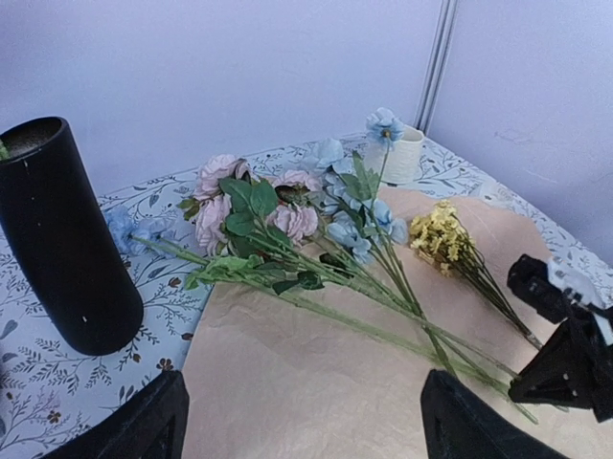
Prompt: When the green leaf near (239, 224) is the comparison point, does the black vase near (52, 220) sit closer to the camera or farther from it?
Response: Closer

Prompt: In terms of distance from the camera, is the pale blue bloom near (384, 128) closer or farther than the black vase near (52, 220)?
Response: Farther

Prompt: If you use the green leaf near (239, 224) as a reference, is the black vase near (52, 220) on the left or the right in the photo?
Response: Left

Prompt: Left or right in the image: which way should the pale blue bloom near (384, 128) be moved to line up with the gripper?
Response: Left

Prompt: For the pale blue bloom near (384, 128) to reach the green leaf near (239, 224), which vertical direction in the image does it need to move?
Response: Down

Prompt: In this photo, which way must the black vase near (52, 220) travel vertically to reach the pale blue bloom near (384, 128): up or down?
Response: Up

